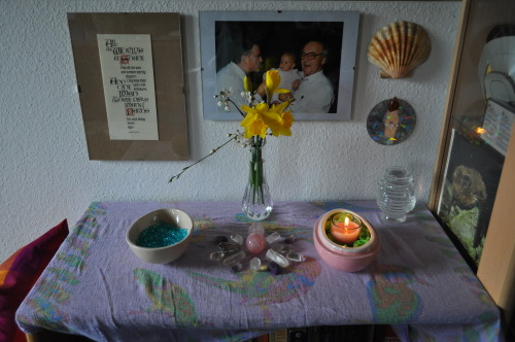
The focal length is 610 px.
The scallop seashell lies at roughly 1188 millimetres from the camera.
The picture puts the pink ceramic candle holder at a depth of 1101 millimetres.
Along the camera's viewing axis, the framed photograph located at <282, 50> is 1215 millimetres out.
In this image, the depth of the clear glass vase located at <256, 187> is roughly 1247 millimetres.
